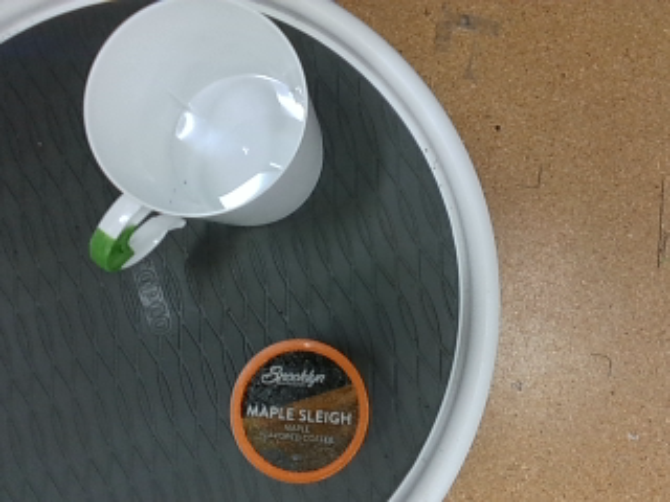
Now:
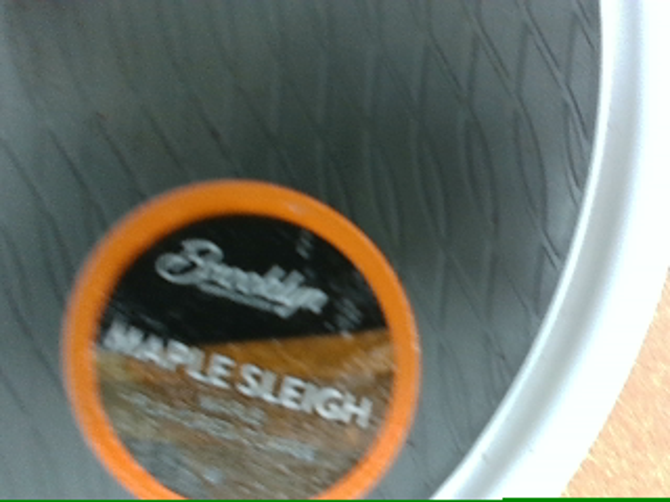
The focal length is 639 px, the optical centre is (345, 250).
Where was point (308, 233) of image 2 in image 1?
[315, 353]
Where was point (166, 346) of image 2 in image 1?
[268, 408]
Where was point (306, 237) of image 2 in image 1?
[314, 355]
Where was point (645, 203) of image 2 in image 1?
[478, 325]
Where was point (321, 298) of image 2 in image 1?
[324, 379]
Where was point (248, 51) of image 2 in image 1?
[291, 273]
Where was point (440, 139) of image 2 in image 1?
[383, 303]
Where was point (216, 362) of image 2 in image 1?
[288, 410]
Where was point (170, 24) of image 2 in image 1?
[256, 265]
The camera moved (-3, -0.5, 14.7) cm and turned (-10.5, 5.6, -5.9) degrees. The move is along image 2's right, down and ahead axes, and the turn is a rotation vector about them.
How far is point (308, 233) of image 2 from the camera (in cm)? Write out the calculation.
Same point in image 1: (315, 353)
Lens distortion: small
Corrected for the turn = (315, 353) rotated by (10.5, -5.6, 5.9) degrees = (248, 229)
Parallax in x = 248 - 308 = -60 px
Pixels from centre = 248 - 345 = -97 px
Depth = (focal length × move right - pixels from centre × move ahead) / parallax = (639 × (-3) - (-97) × 14.7) / (-60) = (-1917 - (-1425.9)) / (-60) = -491.1 / (-60) = 8.2 cm
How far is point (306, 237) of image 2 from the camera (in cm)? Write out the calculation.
Same point in image 1: (314, 355)
Lens distortion: small
Corrected for the turn = (314, 355) rotated by (10.5, -5.6, 5.9) degrees = (247, 231)
Parallax in x = 247 - 306 = -59 px
Pixels from centre = 247 - 345 = -98 px
Depth = (focal length × move right - pixels from centre × move ahead) / parallax = (639 × (-3) - (-98) × 14.7) / (-59) = (-1917 - (-1440.6)) / (-59) = -476.4 / (-59) = 8.1 cm
